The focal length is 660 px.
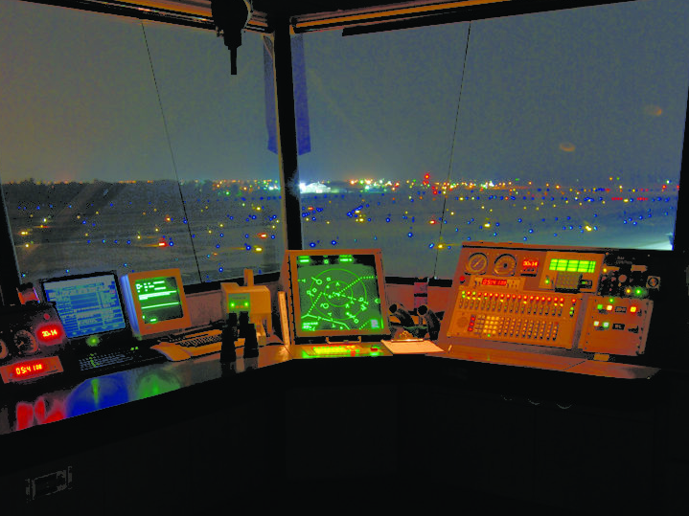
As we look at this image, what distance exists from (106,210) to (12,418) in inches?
2513

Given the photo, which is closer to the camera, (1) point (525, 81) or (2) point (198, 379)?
(2) point (198, 379)

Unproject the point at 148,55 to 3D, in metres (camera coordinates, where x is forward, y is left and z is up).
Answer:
(4.01, 1.20, 1.24)

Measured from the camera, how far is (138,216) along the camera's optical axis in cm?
5667

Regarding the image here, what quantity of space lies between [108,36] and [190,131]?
0.84m

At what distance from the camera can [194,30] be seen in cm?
421

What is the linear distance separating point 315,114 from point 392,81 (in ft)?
4.49

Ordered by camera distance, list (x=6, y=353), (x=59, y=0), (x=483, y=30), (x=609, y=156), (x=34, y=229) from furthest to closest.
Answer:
(x=34, y=229) → (x=609, y=156) → (x=483, y=30) → (x=59, y=0) → (x=6, y=353)

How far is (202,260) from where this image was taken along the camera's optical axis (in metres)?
34.1

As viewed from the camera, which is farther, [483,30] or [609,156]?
[609,156]

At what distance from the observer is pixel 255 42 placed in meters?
4.59

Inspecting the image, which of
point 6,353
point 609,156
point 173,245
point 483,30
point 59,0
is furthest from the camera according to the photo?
point 173,245

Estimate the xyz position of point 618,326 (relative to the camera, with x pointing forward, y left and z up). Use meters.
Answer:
(3.10, -1.29, -0.33)

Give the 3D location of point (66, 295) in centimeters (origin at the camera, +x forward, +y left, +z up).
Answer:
(312, 133, -18)

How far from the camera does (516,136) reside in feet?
17.9

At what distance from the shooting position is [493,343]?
3.28 metres

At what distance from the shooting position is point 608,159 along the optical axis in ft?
16.4

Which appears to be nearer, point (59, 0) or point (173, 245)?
point (59, 0)

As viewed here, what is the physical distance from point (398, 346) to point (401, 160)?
8.62 feet

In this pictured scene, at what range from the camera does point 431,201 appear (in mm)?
62234

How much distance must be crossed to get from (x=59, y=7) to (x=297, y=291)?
78.5 inches

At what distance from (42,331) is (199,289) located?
1172 millimetres

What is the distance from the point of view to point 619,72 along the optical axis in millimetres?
4580
